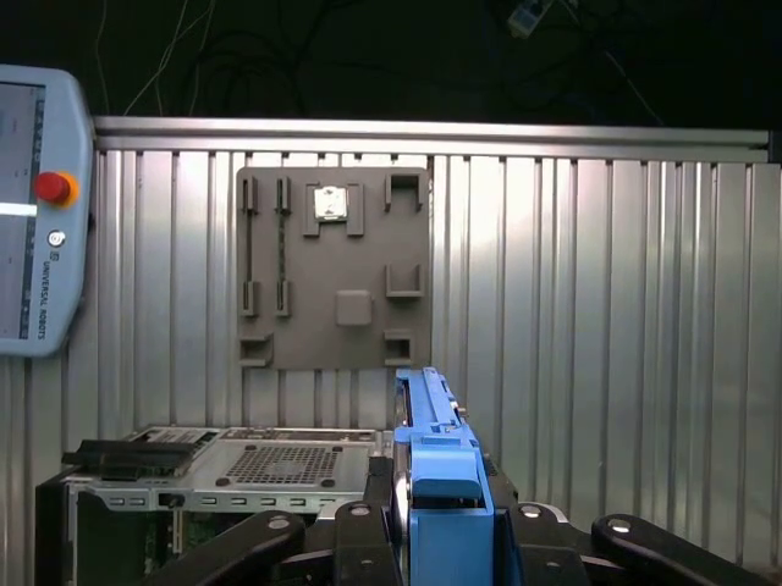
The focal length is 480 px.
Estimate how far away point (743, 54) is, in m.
1.37
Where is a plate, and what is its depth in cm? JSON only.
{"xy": [336, 267], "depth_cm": 52.1}
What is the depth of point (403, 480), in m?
0.13
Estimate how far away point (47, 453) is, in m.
0.53
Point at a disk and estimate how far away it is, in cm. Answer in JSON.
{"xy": [427, 451], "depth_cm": 13.0}
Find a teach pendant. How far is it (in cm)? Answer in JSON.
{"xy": [29, 208], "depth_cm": 48.9}
